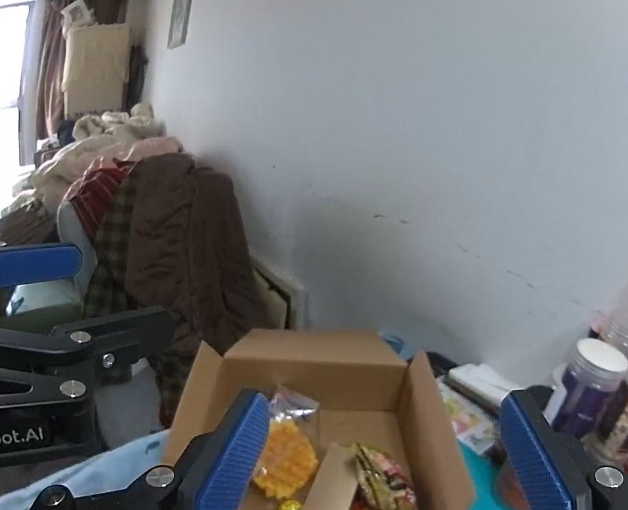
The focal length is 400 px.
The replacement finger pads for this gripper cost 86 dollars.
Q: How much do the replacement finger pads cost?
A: They cost 86 dollars.
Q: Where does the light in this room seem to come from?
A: Bright daylight comes in through a window on the left side.
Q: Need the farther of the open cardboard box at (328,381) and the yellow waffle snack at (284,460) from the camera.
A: the open cardboard box
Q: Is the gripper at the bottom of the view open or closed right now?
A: It is open, with its two blue-padded fingers spread well apart.
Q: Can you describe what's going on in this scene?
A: An open cardboard box holding a few packaged items sits in front of robot gripper parts in a lived-in room. Behind it on the left is a heap of blankets and fabric near a window, with a plain pale wall beside it. On the right are jars and assorted clutter.
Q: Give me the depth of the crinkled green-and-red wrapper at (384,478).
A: approximately 360 millimetres
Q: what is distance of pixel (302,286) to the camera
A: approximately 1077 millimetres
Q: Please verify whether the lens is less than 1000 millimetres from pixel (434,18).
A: yes
